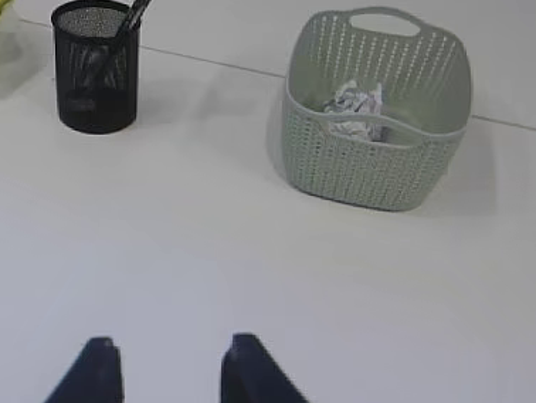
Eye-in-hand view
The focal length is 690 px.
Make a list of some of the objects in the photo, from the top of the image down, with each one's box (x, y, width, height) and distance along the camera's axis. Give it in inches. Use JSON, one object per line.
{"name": "gray plastic basket", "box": [282, 7, 190, 204], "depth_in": 27.7}
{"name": "white crumpled plastic packet", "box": [322, 79, 61, 63], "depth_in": 26.3}

